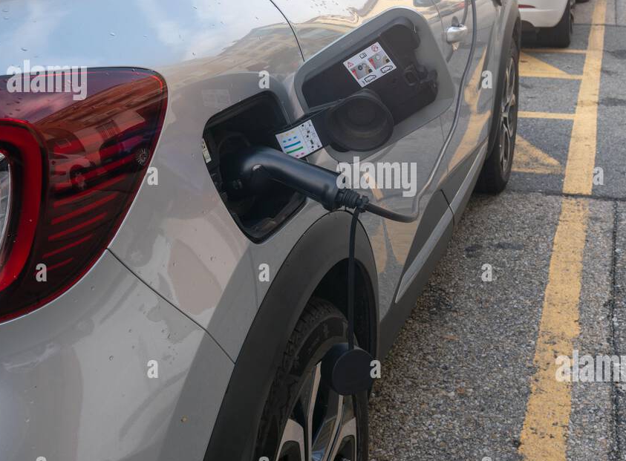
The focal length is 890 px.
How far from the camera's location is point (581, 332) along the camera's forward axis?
3.37 meters

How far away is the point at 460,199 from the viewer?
337cm

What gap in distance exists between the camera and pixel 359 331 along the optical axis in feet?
7.15

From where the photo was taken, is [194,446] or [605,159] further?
[605,159]

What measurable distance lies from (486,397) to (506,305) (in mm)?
705

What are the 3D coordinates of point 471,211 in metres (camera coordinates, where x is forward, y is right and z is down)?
(4.60, 0.83, -0.10)

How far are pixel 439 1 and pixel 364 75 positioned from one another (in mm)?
1162

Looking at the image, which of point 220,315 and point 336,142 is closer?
point 220,315

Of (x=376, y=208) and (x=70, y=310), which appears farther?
(x=376, y=208)

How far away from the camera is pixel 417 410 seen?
9.60 ft

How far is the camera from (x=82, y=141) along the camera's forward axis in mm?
1271

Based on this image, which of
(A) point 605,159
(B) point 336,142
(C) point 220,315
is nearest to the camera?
(C) point 220,315

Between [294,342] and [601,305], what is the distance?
2215 mm

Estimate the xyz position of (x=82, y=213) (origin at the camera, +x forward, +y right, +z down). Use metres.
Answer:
(1.28, -0.32, -0.02)

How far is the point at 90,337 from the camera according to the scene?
50.4 inches

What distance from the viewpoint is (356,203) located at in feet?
5.57

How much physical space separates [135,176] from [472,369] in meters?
2.09

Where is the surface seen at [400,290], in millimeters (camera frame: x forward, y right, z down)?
(2553, 253, 174)

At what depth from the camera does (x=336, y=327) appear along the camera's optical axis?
1.90 metres

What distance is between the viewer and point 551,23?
8104 mm

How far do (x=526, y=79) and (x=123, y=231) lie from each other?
21.4 feet

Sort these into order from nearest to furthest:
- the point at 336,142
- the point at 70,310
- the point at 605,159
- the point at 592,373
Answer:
the point at 70,310 < the point at 336,142 < the point at 592,373 < the point at 605,159

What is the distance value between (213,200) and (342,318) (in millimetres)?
540
